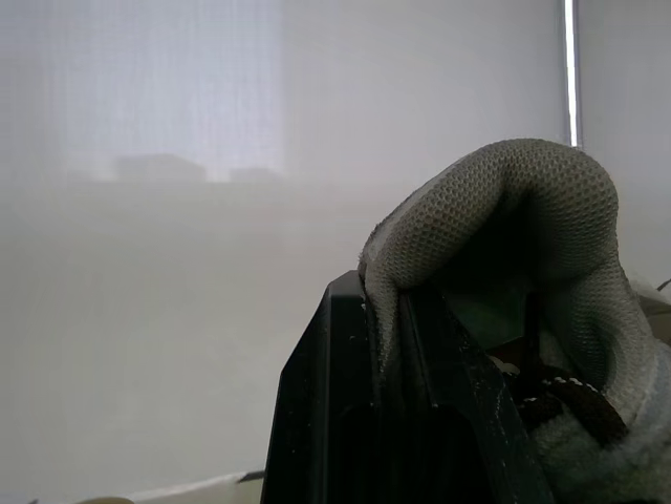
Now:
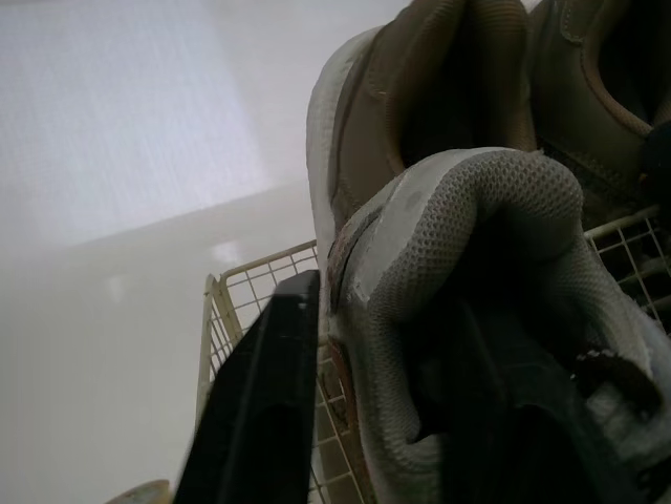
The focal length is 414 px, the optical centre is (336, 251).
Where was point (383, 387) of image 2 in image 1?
moved
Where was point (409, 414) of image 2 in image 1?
moved
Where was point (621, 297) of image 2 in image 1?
on the gripper
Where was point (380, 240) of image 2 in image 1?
moved
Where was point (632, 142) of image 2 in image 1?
out of view
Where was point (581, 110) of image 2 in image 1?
out of view
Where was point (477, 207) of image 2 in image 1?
on the gripper
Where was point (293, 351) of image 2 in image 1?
on the gripper
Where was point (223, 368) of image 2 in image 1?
on the gripper
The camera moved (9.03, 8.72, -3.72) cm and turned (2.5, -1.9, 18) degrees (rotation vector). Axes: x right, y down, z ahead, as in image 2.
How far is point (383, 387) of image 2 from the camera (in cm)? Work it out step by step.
In image 1: it moved, so can't triangulate
Depth ≈ 7.5 cm
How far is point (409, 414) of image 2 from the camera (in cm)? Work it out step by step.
In image 1: it moved, so can't triangulate
Depth ≈ 7.6 cm
